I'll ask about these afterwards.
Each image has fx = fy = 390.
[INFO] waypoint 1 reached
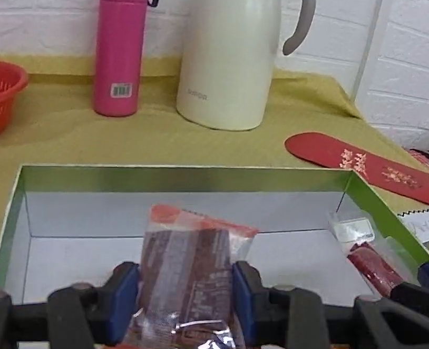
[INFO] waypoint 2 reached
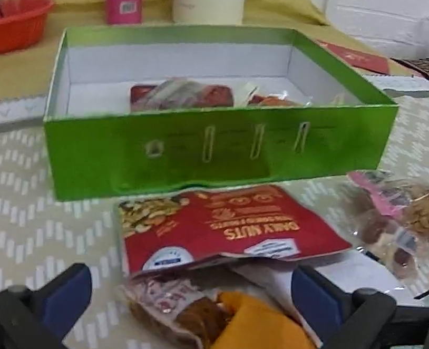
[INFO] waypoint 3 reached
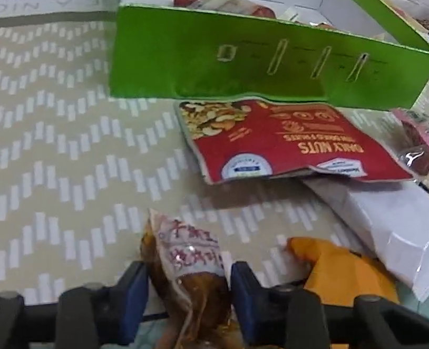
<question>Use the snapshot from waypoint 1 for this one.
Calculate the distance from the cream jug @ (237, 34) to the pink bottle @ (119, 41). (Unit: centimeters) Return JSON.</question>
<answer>{"estimate_cm": 15.2}</answer>
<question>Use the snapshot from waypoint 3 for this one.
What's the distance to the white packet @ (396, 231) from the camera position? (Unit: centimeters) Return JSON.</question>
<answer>{"estimate_cm": 19.9}</answer>
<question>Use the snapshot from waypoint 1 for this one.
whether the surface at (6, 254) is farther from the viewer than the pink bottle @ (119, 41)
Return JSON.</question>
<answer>{"estimate": false}</answer>
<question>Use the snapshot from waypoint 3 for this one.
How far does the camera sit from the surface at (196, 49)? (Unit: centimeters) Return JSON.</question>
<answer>{"estimate_cm": 24.1}</answer>
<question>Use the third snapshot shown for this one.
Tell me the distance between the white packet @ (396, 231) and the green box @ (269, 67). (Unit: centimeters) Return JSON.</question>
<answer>{"estimate_cm": 14.0}</answer>
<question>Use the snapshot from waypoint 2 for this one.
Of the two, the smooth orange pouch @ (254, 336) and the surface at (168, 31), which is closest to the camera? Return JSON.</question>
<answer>{"estimate": "smooth orange pouch @ (254, 336)"}</answer>
